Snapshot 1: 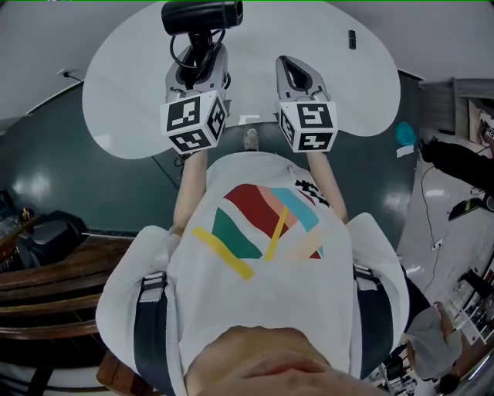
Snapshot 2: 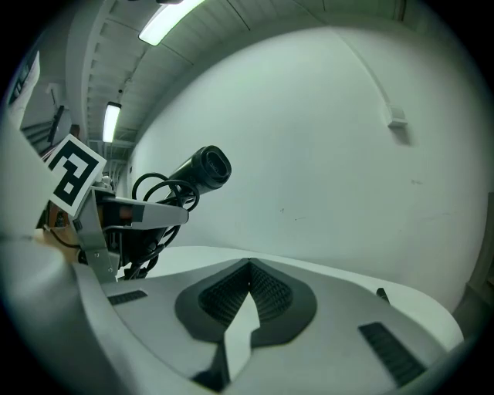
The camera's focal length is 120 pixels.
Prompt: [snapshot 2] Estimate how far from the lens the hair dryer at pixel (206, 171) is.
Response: 15.9cm from the camera.

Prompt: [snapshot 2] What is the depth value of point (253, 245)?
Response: The camera is 54.6cm from point (253, 245).

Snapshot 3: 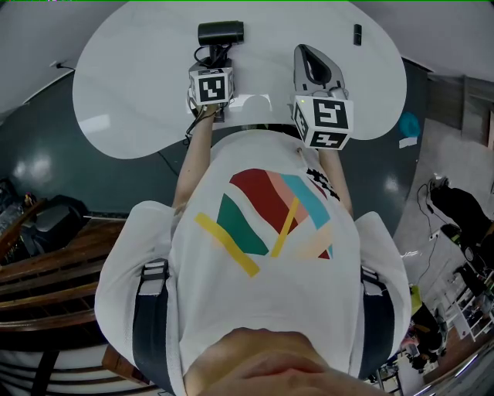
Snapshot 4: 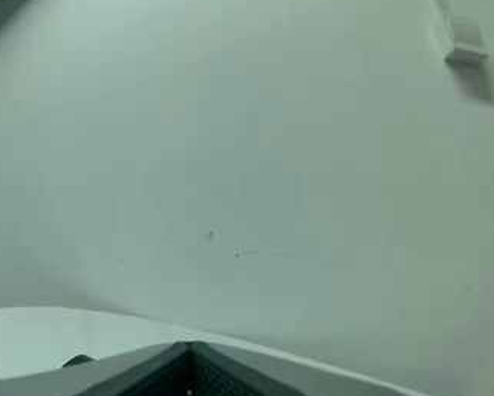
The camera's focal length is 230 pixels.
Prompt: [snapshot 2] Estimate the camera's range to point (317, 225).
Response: That's 40.8cm.

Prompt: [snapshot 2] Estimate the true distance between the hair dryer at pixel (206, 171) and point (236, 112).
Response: ~58.4cm

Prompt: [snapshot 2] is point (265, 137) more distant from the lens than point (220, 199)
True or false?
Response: False

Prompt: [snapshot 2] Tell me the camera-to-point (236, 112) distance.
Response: 55.3cm from the camera.

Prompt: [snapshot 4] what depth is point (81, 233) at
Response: Approximately 51.3cm.

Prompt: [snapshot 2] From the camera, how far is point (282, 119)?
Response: It's roughly 44.6cm from the lens.

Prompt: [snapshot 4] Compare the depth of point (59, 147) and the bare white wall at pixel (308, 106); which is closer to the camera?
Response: The bare white wall at pixel (308, 106) is in front.

